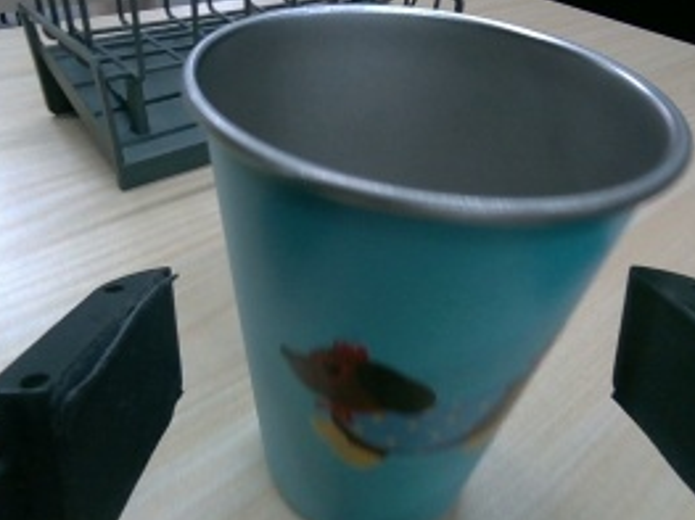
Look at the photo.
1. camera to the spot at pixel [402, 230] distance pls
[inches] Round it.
3 in
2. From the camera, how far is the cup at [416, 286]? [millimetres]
84 mm
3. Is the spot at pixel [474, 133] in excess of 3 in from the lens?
Yes
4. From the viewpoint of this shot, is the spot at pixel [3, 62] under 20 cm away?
No
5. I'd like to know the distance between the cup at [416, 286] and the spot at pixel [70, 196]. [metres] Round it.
0.23 m
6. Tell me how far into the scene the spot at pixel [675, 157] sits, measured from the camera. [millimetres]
88 mm
